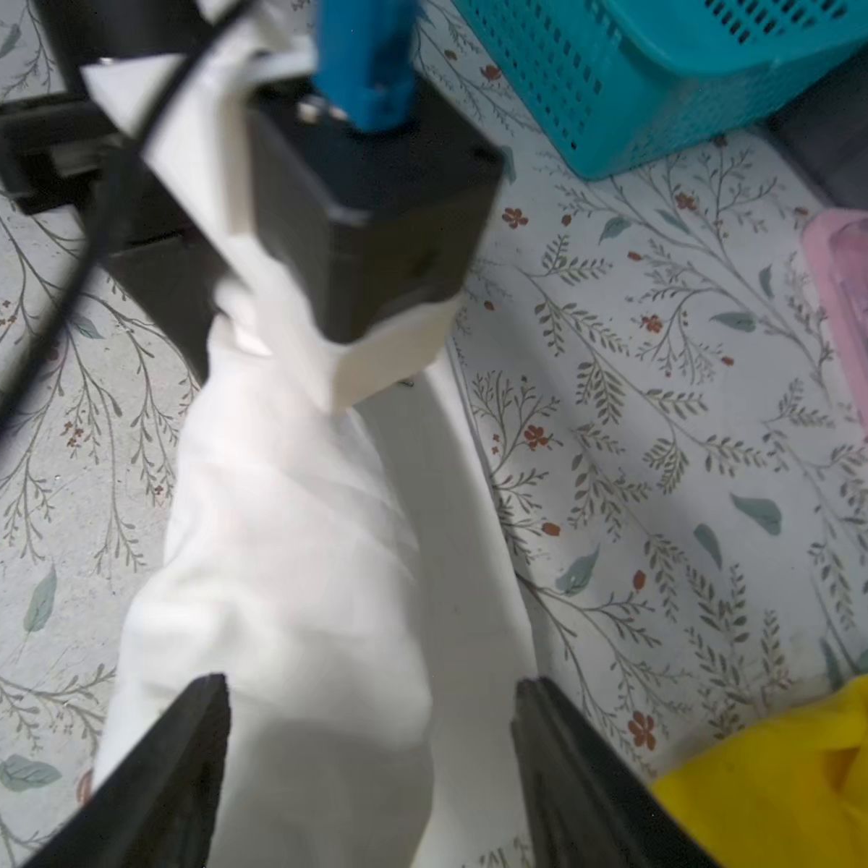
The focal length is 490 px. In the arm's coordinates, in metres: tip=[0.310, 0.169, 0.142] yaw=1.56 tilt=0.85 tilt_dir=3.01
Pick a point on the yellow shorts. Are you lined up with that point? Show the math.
Yellow shorts: at (830, 790)
Where the gripper would land if lowered straight down: (340, 662)
Error right in the picture ~ 0.223 m
Error up in the picture ~ -0.049 m
Picture right, in the arm's axes = (cos(yaw), sin(yaw)) = (cos(1.56), sin(1.56)) = (0.011, 1.000)
Picture up, in the arm's axes = (-sin(yaw), cos(yaw)) = (-1.000, 0.011)
Move = error right * picture right + error up * picture up = 0.223 * (0.011, 1.000) + (-0.049) * (-1.000, 0.011) = (0.051, 0.222) m
Target = tip + move = (0.310, 0.169) + (0.051, 0.222) = (0.361, 0.391) m
Length of the move = sqrt(0.051**2 + 0.222**2) = 0.228 m
Lined up (within 0.02 m)? 0.228 >= 0.02, so no
